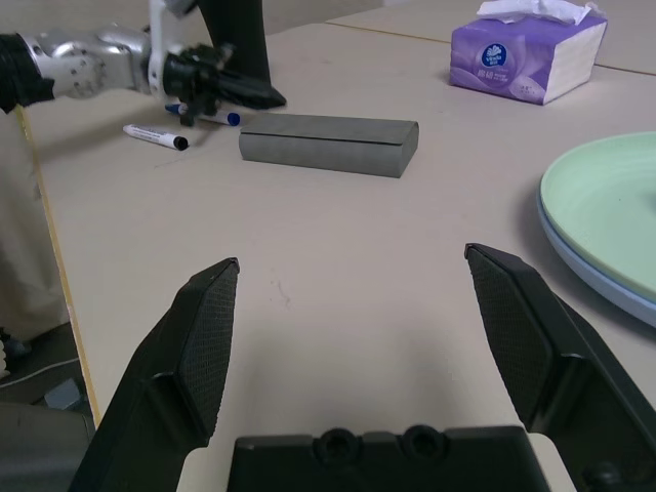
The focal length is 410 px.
Looking through the camera, the spot at pixel (283, 268) is about 260 mm away.
Relative to the camera, the spot at pixel (487, 36) sits at a depth of 423 mm.
The spot at pixel (524, 193) sits 297 mm from the camera.
The distance from the camera to the spot at pixel (14, 159) comes out to 1050 mm.
